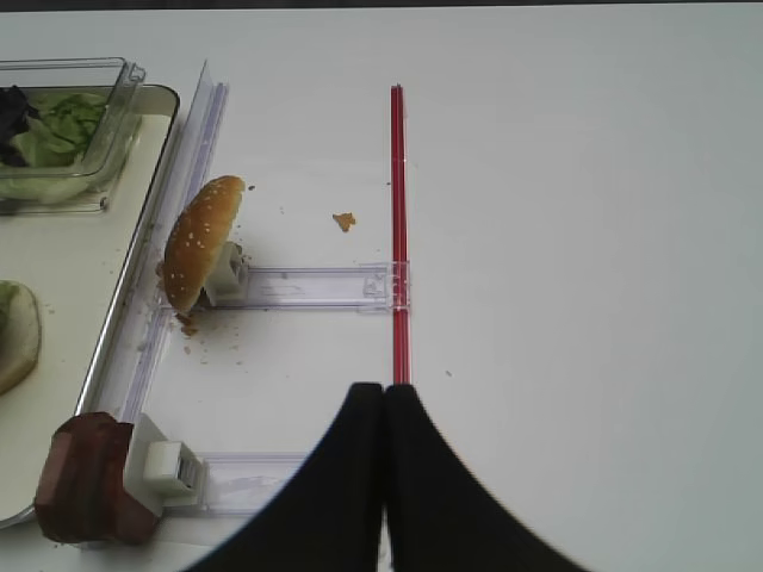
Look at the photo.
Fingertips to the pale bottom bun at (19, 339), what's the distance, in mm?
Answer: 342
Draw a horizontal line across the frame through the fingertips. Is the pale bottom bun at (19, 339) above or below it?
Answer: above
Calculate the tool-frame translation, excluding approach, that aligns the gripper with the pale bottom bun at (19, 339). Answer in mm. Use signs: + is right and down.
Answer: (-229, 104)
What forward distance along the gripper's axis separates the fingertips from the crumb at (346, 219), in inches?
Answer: 13.0
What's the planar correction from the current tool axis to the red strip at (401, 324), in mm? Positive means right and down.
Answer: (13, 105)
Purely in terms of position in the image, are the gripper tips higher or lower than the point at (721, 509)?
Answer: higher
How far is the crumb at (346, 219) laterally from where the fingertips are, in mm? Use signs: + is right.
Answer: -27
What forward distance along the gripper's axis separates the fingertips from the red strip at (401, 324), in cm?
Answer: 25.0
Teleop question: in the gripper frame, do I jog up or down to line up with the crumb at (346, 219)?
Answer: down
